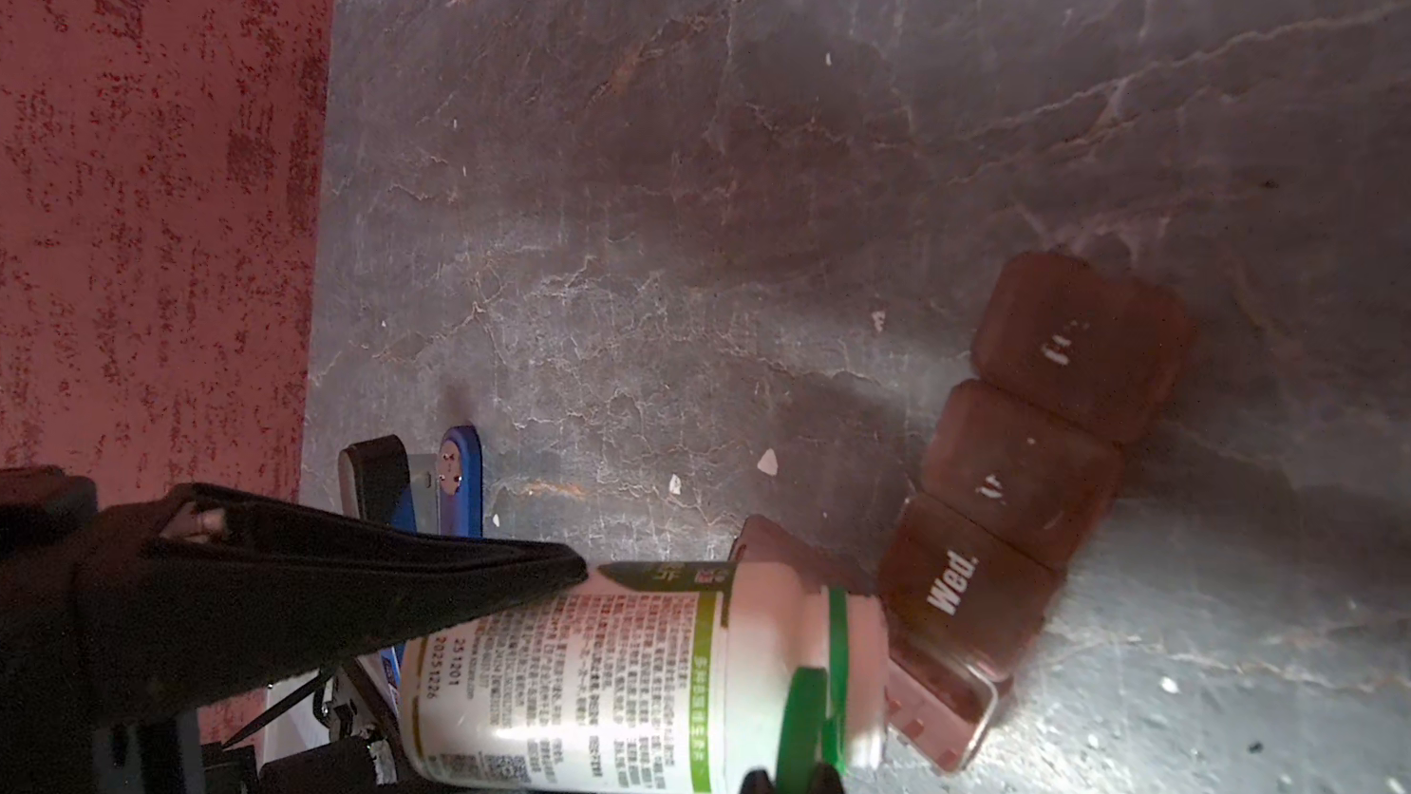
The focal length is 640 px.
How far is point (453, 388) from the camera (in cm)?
36.7
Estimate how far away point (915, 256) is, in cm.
18.2
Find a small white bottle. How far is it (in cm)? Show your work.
Location: (616, 689)
Edges: (405, 680), (885, 680)
Apparent span = 885 − 405 = 480 px
Actual span ≈ 10.1 cm
Depth = focal length × actual span ÷ apparent span = 640 × 10.1 ÷ 480 = 13.5 cm
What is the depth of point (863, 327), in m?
0.194
